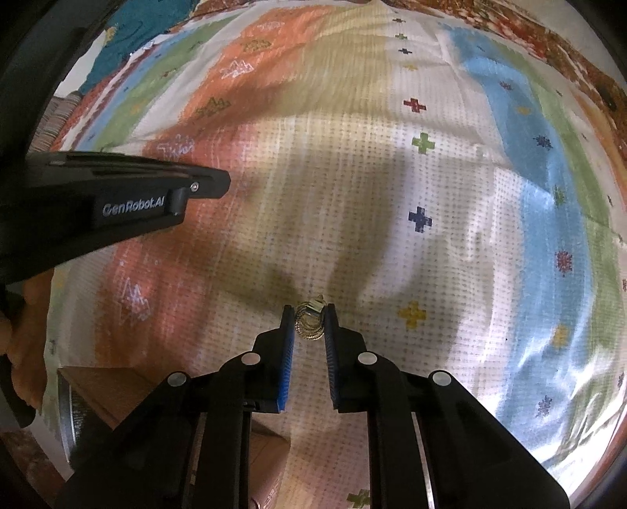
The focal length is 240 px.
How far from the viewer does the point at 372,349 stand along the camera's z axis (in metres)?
0.117

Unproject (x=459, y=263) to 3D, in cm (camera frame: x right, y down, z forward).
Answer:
(8.6, 0.4, 12.3)

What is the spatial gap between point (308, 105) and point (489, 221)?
156mm

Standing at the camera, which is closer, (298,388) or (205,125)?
(298,388)

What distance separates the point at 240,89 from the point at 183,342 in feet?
0.755

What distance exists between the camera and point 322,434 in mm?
109

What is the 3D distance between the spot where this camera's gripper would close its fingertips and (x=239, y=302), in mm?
47

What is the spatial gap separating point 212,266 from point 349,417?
0.122m

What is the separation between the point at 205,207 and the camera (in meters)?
0.159

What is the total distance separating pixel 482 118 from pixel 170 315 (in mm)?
298

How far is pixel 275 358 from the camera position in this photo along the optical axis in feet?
0.263

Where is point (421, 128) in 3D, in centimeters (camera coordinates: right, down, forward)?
(7.8, -9.1, 14.2)

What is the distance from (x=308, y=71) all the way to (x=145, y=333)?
0.271 meters

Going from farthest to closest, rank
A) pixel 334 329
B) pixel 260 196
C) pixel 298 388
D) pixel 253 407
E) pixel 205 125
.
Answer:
1. pixel 205 125
2. pixel 260 196
3. pixel 298 388
4. pixel 334 329
5. pixel 253 407

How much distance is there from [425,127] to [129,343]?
0.893 ft

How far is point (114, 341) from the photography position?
0.438ft

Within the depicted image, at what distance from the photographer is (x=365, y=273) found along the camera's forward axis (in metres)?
0.131

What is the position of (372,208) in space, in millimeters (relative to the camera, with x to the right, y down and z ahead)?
(36, -29, 140)

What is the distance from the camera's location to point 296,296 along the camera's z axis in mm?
135

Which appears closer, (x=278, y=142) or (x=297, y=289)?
(x=297, y=289)

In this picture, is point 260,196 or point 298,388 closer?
point 298,388

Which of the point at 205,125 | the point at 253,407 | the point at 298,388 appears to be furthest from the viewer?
the point at 205,125

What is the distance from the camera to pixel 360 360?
77 millimetres

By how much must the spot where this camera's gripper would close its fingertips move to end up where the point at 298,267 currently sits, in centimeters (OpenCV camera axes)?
(-0.9, -3.0, 0.9)

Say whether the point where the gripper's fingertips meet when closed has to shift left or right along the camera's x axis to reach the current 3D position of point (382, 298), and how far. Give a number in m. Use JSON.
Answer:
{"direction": "right", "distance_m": 0.036}

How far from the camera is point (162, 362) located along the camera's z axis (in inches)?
5.15

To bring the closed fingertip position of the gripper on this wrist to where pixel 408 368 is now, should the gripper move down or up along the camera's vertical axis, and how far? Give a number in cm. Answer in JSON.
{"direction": "down", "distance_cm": 2.3}
